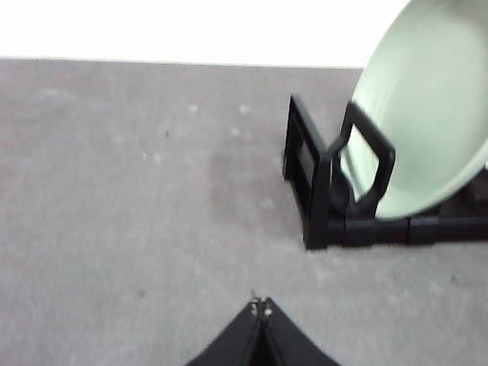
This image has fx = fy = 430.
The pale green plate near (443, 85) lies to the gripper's right.
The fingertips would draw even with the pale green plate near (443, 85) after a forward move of 9.4 in.
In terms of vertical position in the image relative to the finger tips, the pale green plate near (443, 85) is further up.
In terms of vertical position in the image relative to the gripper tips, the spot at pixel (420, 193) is further up.
